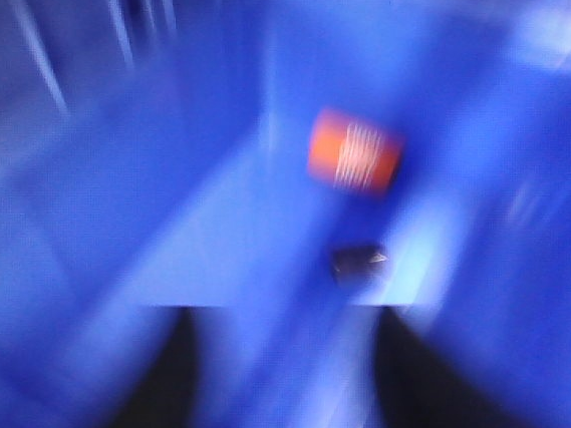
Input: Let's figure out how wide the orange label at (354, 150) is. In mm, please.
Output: 78
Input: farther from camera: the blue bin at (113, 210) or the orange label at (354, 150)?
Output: orange label
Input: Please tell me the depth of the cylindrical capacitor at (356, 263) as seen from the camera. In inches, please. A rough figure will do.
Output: 15
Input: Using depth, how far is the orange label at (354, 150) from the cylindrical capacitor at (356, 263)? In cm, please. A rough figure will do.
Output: 10
